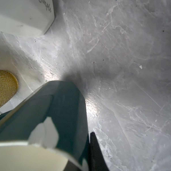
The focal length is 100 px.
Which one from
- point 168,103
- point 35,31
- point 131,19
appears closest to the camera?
point 35,31

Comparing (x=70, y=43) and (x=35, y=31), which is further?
(x=70, y=43)

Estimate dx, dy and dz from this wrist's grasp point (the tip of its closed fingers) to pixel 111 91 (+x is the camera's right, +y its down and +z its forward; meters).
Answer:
(0.048, -0.039, 0.077)

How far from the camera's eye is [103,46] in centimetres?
15.7

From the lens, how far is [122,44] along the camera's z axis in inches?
6.05

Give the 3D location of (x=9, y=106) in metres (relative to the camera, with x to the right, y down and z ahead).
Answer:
(-0.155, 0.040, 0.196)

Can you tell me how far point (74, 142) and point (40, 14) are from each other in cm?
12.5

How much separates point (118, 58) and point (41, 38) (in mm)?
134

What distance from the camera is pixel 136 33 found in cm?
14.8

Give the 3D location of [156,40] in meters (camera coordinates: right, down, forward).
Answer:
(0.112, -0.067, 0.149)

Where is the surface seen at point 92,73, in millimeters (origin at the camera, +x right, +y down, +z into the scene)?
(13, -21, 168)

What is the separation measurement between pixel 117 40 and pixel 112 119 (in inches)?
5.26

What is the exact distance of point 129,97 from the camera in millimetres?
174

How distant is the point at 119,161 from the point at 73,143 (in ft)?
0.659

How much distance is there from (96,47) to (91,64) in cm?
2.6

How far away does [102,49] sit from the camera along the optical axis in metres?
0.158

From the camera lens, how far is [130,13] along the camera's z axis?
5.62 inches

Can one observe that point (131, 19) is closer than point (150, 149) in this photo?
Yes

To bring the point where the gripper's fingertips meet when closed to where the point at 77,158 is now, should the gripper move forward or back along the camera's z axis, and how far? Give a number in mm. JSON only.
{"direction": "back", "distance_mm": 33}

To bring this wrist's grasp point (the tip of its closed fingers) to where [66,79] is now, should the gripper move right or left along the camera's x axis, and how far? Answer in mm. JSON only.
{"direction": "left", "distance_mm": 32}

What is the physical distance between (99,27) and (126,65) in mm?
73

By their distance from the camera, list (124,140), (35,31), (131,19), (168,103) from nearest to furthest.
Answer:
(35,31) → (131,19) → (168,103) → (124,140)

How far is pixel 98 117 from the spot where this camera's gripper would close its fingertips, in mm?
95

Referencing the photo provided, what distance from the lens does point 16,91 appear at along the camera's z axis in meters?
0.182

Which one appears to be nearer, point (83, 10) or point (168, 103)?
point (83, 10)

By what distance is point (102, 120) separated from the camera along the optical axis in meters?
0.188

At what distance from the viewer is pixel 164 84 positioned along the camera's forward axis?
0.538 ft
